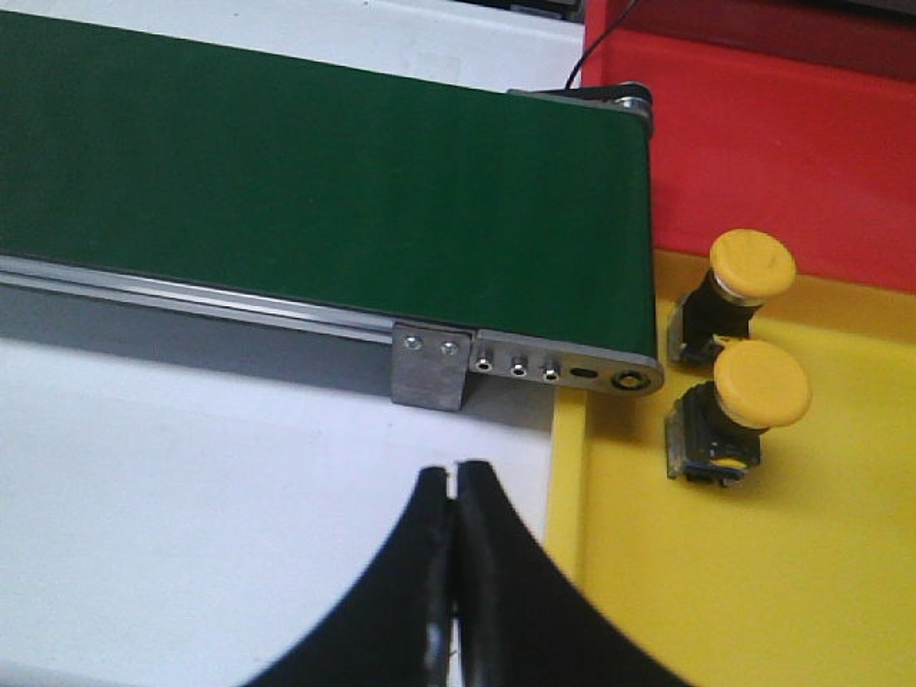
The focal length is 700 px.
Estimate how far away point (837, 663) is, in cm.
29.5
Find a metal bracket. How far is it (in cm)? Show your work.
Pixel: (431, 357)
Endpoints: (392, 361), (466, 372)
Apparent size = sqrt((466 - 392)**2 + (372 - 361)**2) = 75 px
True size ~ 3.3 cm
Depth = focal length * true size / apparent size = 700 * 3.3 / 75 = 30.8 cm
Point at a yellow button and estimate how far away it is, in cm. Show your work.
Pixel: (752, 264)
Endpoints: (712, 264), (795, 264)
Apparent size = 795 - 712 = 83 px
True size ~ 3.7 cm
Depth = focal length * true size / apparent size = 700 * 3.7 / 83 = 31.2 cm
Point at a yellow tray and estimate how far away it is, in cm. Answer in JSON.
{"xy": [775, 578], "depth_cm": 31.2}
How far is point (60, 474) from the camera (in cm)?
31.1
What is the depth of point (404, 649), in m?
0.066
